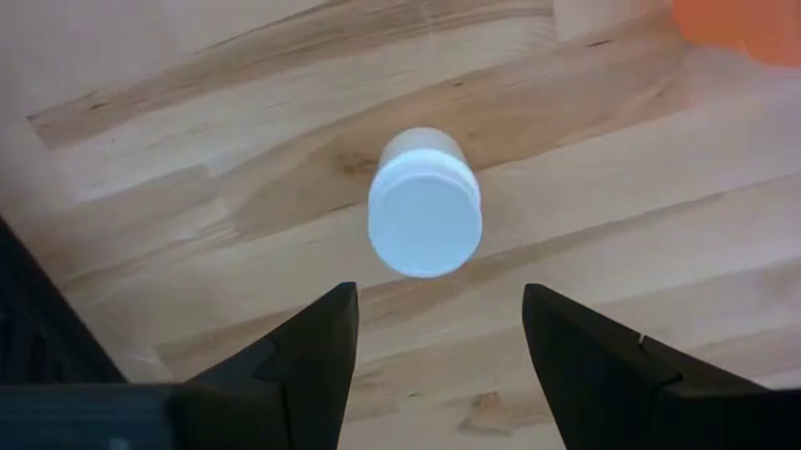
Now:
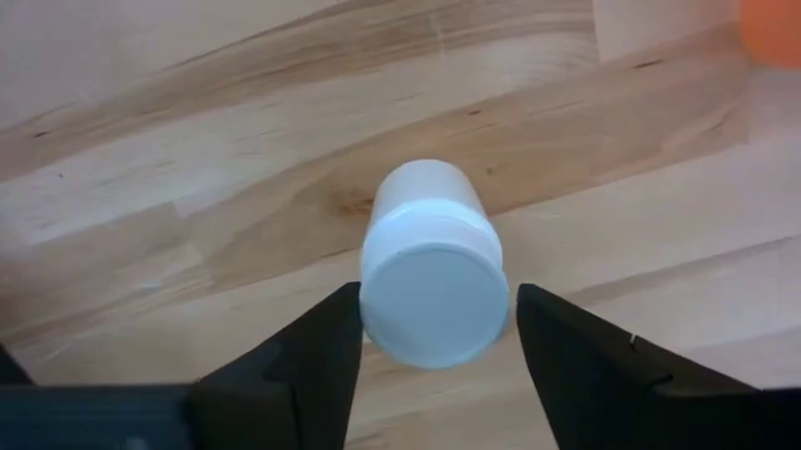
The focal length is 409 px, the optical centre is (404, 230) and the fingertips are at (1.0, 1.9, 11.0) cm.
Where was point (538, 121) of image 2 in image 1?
[511, 92]
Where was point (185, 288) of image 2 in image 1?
[215, 238]
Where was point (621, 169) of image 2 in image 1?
[581, 132]
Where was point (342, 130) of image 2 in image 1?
[347, 101]
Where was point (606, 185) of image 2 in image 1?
[569, 146]
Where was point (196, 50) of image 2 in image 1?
[226, 35]
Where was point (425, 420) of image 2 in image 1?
[421, 358]
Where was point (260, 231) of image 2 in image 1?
[278, 188]
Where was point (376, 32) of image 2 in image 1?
[375, 18]
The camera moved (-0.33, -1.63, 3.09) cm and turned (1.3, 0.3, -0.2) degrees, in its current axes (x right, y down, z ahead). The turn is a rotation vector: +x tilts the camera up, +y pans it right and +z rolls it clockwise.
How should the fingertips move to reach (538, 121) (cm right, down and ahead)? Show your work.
Same point in image 1: (511, 92)
Lens distortion: small
With the camera's turn undone = (511, 92) rotated by (-1.3, -0.3, 0.2) degrees = (508, 103)
Shift in x = 508 − 538 = -30 px
Pixels from centre = 508 − 404 = 104 px
Depth = (focal length × move right − pixels from centre × move ahead) / shift = (409 × (-0.33) − 104 × 3.09) / (-30) = (-134.97 − 321.36) / (-30) = -456.33 / (-30) = 15.2 cm
Right of the camera = (x − centre x) × depth / focal length = (538 − 404) × 15.2 / 409 = 5.0 cm
Down from the camera = (y − centre y) × depth / focal length = (121 − 230) × 15.2 / 409 = -4.1 cm
Offset = (right, down, depth) − fingertips = (5.0, -4.1, 15.2) − (1.0, 1.9, 11.0) = (4.0, -6.0, 4.2) cm
Is that point where the fingertips would close? no
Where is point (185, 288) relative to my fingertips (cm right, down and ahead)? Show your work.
Same point in image 1: (215, 238)
Lens distortion: small
With the camera's turn undone = (215, 238) rotated by (-1.3, -0.3, 0.2) degrees = (212, 247)
Shift in y = 247 − 288 = -41 px
Pixels from centre = 247 − 230 = 17 px
Depth = (focal length × move down − pixels from centre × move ahead) / shift = (409 × (-1.63) − 17 × 3.09) / (-41) = (-666.67 − 52.53) / (-41) = -719.2 / (-41) = 17.5 cm
Right of the camera = (x − centre x) × depth / focal length = (185 − 404) × 17.5 / 409 = -9.4 cm
Down from the camera = (y − centre y) × depth / focal length = (288 − 230) × 17.5 / 409 = 2.5 cm
Offset = (right, down, depth) − fingertips = (-9.4, 2.5, 17.5) − (1.0, 1.9, 11.0) = (-10.4, 0.6, 6.5) cm
Is that point where the fingertips would close? no
